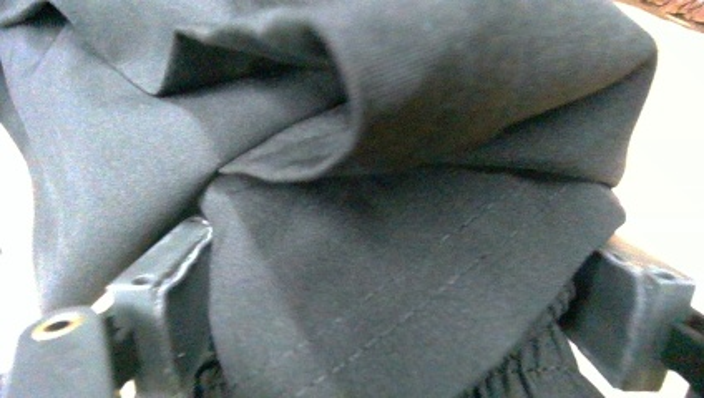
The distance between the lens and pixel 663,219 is 10 centimetres.
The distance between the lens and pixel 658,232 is 10 centimetres.
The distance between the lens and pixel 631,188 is 11 centimetres.
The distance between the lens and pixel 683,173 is 11 centimetres.
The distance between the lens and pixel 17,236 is 15 centimetres.
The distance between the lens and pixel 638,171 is 11 centimetres.
